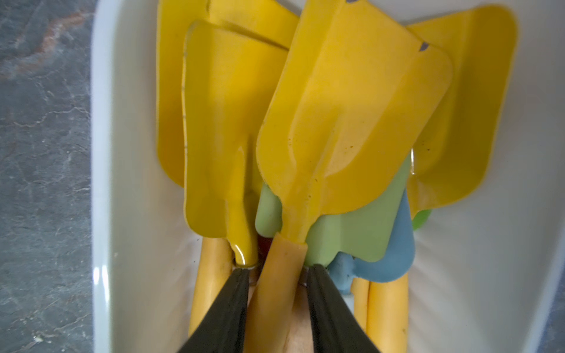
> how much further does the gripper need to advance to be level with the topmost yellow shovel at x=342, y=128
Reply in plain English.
The topmost yellow shovel at x=342, y=128 lies ahead of the gripper tips, along the gripper axis, by 1.9 centimeters.
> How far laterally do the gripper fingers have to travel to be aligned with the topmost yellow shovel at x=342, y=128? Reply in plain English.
The arm's lateral step to align the jaws with the topmost yellow shovel at x=342, y=128 is 2.6 centimeters right.
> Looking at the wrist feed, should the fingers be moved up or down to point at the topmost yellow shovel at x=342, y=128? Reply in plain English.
In image space, the end effector points at the topmost yellow shovel at x=342, y=128 after moving up.
